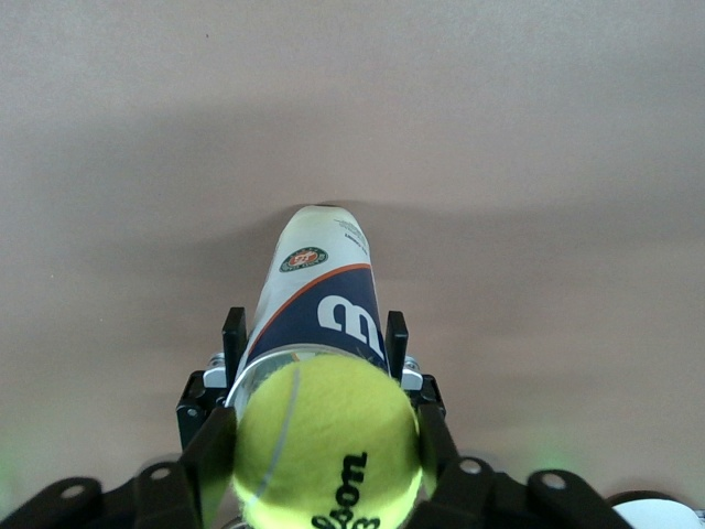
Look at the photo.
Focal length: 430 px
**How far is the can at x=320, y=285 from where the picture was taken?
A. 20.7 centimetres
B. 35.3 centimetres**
A. 20.7 centimetres

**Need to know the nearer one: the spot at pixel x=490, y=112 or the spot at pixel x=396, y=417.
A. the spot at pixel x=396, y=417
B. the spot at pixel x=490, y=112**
A. the spot at pixel x=396, y=417

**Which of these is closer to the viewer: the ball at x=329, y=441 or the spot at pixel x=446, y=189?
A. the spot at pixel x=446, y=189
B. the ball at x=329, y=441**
B. the ball at x=329, y=441

